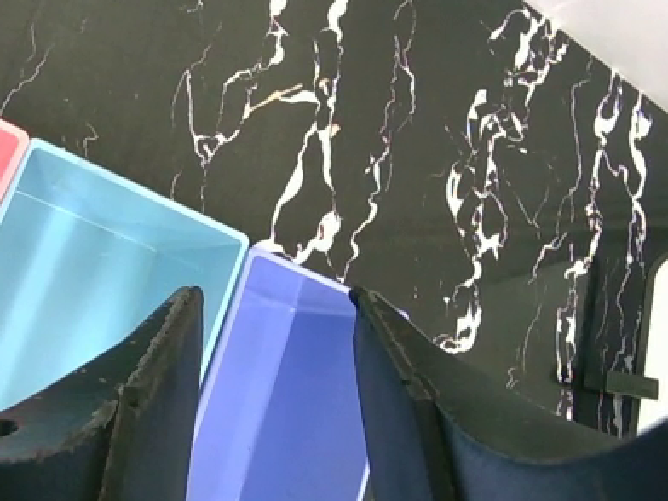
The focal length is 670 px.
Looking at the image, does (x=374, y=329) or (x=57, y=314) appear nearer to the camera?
(x=374, y=329)

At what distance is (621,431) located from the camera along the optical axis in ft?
1.444

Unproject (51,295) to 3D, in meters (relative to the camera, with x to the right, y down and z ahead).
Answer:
(-0.105, 0.017, 0.242)

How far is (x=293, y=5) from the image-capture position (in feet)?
1.026

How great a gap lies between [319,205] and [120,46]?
115 millimetres

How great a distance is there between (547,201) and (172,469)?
0.353 metres

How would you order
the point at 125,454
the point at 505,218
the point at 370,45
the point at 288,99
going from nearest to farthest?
the point at 125,454, the point at 288,99, the point at 370,45, the point at 505,218

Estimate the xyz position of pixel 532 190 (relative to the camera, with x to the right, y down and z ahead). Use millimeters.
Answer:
(119, -37, 411)

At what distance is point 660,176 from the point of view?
495 millimetres

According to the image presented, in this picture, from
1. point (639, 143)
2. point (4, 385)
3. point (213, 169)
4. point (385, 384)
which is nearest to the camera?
point (385, 384)

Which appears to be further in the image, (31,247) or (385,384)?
(31,247)

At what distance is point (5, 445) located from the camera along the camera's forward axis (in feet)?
0.219

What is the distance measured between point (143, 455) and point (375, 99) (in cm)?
27.6

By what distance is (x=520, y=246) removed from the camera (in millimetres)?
403

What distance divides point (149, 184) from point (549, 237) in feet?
0.842

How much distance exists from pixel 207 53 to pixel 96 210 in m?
0.095

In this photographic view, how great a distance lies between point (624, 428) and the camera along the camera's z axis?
44.0cm

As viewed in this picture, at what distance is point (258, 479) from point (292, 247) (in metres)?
0.102

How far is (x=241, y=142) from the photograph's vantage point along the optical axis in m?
0.295

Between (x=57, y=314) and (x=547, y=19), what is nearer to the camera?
(x=57, y=314)

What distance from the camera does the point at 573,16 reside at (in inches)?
16.49

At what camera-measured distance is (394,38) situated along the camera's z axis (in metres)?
0.350

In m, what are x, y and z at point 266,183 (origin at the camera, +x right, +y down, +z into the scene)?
(-0.031, -0.031, 0.302)
